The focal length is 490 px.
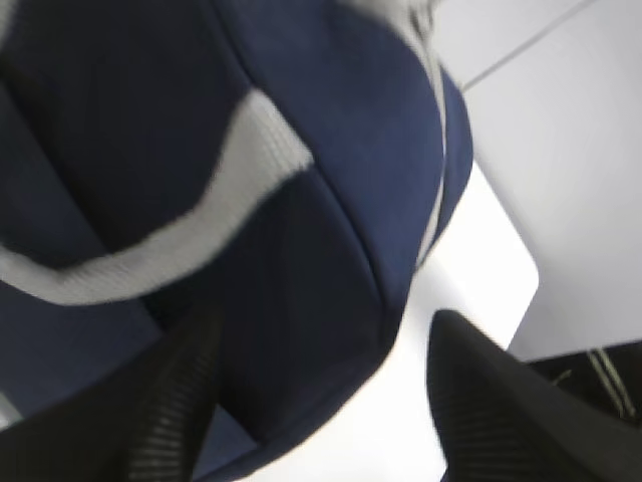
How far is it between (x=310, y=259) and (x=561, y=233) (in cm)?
63.2

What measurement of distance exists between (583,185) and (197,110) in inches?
24.60

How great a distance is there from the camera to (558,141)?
2.065 ft

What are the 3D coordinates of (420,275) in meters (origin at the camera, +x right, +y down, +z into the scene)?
(0.091, 0.047, 0.451)

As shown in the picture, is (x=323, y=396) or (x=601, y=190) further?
(x=601, y=190)

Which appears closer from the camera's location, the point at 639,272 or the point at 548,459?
the point at 548,459

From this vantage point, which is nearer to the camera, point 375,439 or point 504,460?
point 504,460

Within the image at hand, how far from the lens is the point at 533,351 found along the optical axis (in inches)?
30.01

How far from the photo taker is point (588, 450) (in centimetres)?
6.4

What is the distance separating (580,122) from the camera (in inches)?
24.03

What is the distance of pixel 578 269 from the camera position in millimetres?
682

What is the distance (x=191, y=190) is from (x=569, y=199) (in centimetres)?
62.7

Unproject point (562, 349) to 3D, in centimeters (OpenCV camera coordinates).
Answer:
(35.8, 18.6, 74.0)

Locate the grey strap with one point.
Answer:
[202,215]

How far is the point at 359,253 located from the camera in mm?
125

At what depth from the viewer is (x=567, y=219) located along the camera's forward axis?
2.165ft

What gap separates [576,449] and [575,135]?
63.7 centimetres

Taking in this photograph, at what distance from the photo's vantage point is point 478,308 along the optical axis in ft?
1.606
